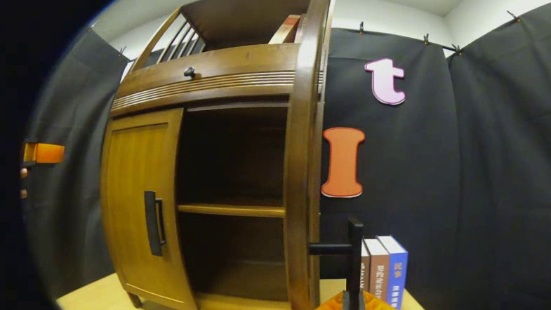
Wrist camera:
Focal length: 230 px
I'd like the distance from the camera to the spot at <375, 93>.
36.3 in.

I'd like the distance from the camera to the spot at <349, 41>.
40.3 in.

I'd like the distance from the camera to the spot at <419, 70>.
36.1 in.

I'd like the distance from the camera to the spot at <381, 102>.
35.9 in.

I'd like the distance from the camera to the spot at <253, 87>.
17.0 in.

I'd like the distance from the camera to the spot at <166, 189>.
17.5 in.

